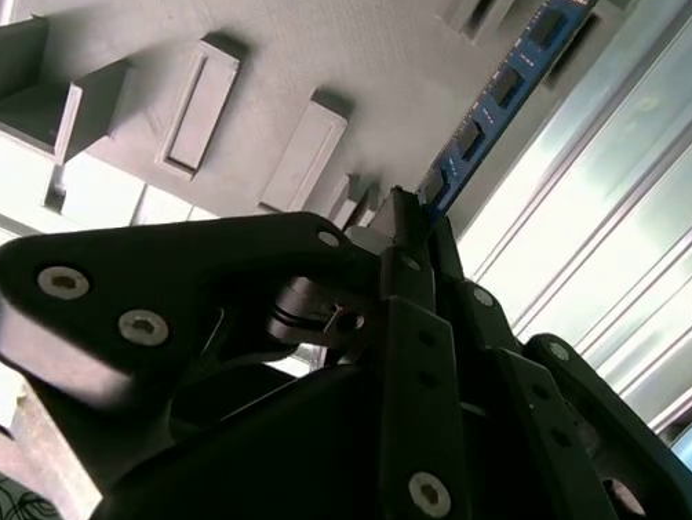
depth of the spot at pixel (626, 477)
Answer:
Roughly 9.8 cm
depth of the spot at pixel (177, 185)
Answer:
Roughly 25.2 cm
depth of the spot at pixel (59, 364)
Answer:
Roughly 7.1 cm
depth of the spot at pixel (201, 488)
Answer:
Roughly 6.2 cm
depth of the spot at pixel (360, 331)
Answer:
Roughly 10.9 cm
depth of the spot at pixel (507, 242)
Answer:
Roughly 26.3 cm
